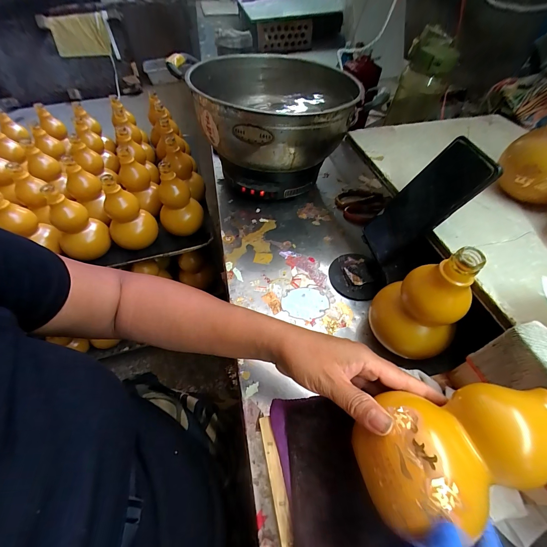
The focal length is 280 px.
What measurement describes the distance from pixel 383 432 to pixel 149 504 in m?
0.214

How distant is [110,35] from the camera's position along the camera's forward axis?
181.7 centimetres

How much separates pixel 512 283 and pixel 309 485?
0.945 feet

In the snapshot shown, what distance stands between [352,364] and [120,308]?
9.95 inches

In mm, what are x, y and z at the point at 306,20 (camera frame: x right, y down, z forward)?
(120, -932, 1023)

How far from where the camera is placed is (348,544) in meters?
0.220

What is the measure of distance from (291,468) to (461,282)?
24.1 cm

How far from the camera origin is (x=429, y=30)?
0.534 m

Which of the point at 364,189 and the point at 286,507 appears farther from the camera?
the point at 364,189

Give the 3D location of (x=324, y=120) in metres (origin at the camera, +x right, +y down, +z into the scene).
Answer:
(0.078, -0.235, 0.426)

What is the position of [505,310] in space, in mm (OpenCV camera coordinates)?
(231, 36, 276)

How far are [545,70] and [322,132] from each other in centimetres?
41.2

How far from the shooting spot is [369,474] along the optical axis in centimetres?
19.9

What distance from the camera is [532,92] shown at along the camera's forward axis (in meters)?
0.498

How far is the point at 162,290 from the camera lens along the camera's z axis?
315mm

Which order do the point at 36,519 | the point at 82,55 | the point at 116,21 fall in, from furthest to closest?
the point at 82,55 → the point at 116,21 → the point at 36,519

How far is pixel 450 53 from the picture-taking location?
1.700 ft

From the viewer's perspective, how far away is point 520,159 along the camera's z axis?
35.6cm

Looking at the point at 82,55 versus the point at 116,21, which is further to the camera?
the point at 82,55

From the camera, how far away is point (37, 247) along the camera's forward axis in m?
0.244

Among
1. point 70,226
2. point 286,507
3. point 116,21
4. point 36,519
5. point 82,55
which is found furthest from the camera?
point 82,55

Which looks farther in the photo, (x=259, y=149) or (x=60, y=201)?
(x=60, y=201)

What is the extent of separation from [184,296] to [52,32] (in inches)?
108.90
